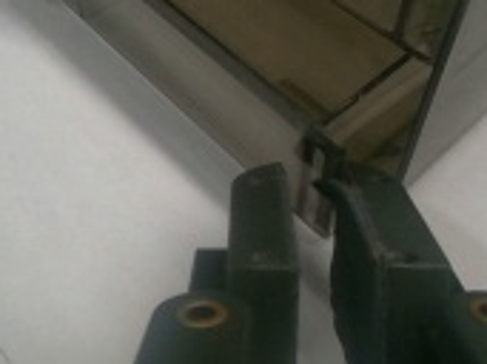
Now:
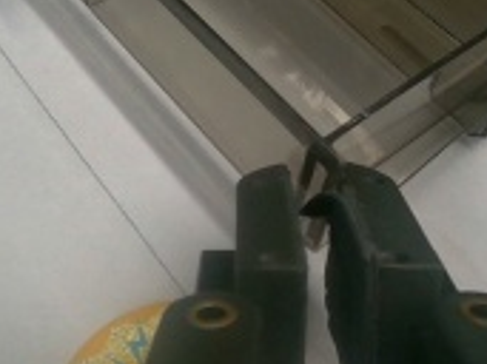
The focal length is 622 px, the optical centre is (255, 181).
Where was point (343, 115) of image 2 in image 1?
hidden
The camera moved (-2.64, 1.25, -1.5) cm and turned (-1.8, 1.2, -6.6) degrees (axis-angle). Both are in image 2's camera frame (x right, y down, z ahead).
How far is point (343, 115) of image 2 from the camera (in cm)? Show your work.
In image 1: hidden, so can't triangulate
Depth ≈ 14.1 cm
